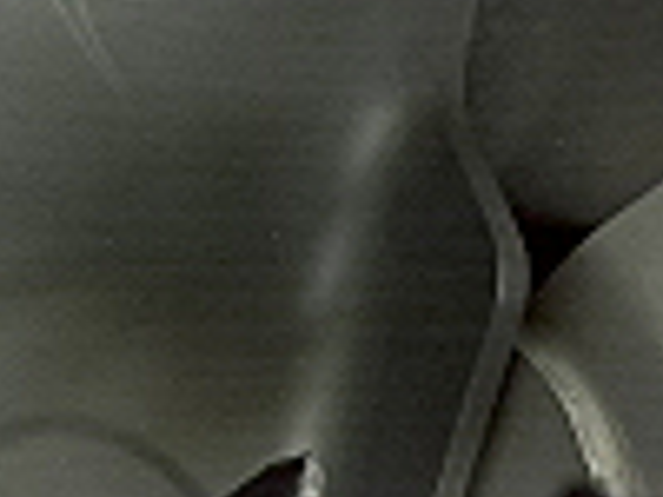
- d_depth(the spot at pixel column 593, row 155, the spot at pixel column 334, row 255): 0.080 metres
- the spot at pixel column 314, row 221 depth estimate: 0.169 metres
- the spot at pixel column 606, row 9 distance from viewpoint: 0.245 metres
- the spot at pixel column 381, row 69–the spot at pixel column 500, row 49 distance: 0.078 metres
